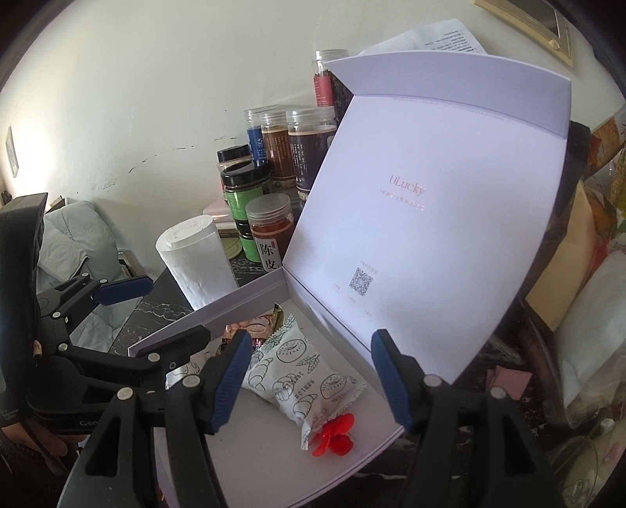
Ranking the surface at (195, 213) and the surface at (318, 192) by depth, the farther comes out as the surface at (195, 213).
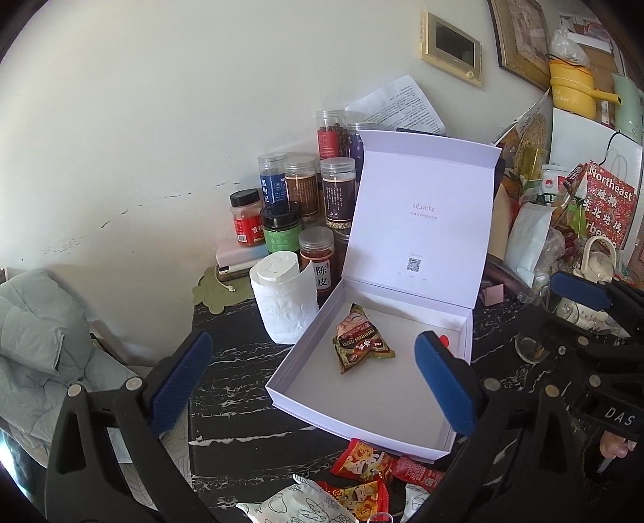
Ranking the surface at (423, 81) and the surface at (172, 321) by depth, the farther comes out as the surface at (172, 321).
